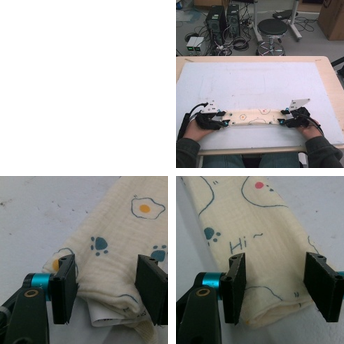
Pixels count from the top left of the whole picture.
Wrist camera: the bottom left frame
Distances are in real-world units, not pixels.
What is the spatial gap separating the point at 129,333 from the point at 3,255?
0.114 meters

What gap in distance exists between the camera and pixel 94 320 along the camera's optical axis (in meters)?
0.096

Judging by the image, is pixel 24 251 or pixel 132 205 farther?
pixel 132 205

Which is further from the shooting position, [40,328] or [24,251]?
[24,251]

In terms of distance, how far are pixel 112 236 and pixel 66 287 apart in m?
0.075

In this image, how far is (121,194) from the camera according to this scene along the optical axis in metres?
0.163

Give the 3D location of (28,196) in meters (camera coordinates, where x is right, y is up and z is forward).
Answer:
(-0.061, 0.070, 0.170)

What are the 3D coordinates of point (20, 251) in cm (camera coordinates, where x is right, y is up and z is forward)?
(-5.5, 0.8, 13.2)

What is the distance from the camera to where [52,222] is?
0.149 m

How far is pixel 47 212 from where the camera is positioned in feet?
0.512

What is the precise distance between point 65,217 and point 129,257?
0.077m

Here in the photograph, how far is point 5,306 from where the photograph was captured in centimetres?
6.7

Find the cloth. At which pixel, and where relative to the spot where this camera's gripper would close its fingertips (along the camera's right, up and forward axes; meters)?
[118, 235], offset (0.015, 0.028, 0.020)

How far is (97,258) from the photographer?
115 mm

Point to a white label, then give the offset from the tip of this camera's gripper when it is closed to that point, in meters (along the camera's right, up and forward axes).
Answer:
(101, 315), offset (-0.006, -0.027, -0.021)

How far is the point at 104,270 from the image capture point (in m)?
0.104

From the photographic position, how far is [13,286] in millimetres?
115

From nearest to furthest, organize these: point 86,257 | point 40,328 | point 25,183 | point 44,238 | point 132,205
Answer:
point 40,328 → point 86,257 → point 44,238 → point 132,205 → point 25,183

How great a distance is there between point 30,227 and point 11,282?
2.22 inches
